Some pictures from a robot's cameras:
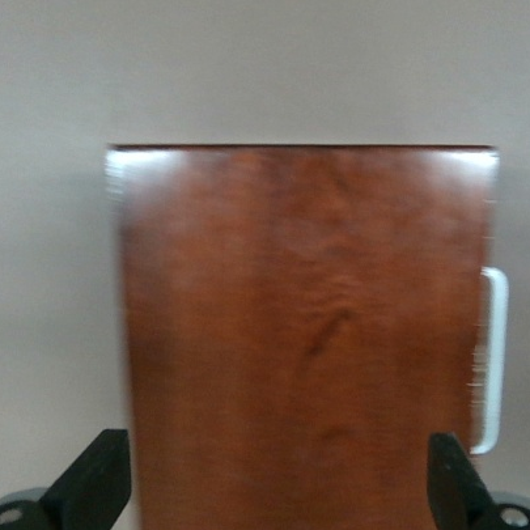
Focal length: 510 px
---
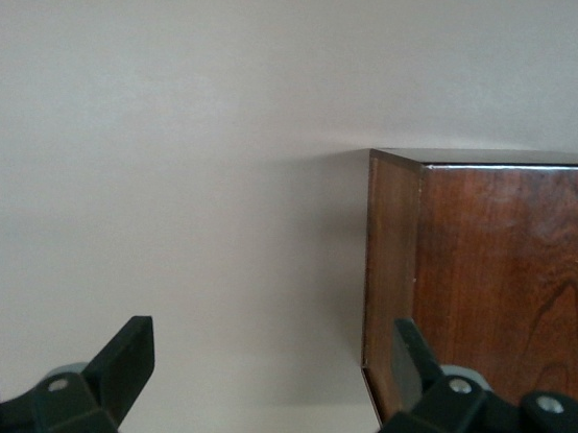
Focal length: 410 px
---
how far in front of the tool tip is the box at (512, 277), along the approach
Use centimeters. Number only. 23
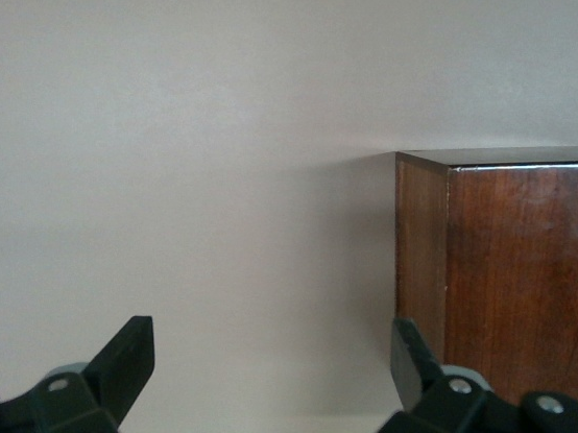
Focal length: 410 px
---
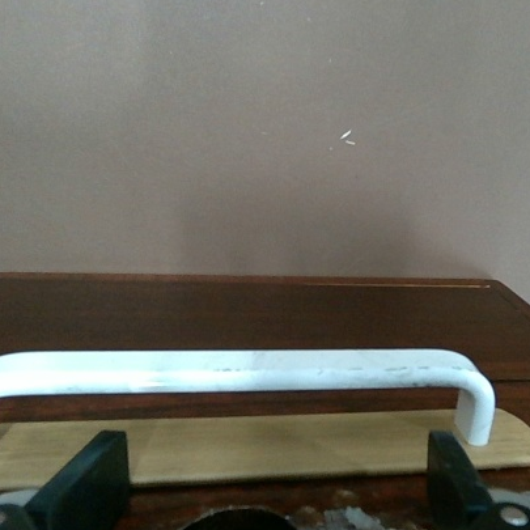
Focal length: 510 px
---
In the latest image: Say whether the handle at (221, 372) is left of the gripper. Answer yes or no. yes
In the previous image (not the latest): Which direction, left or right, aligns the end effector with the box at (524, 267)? right
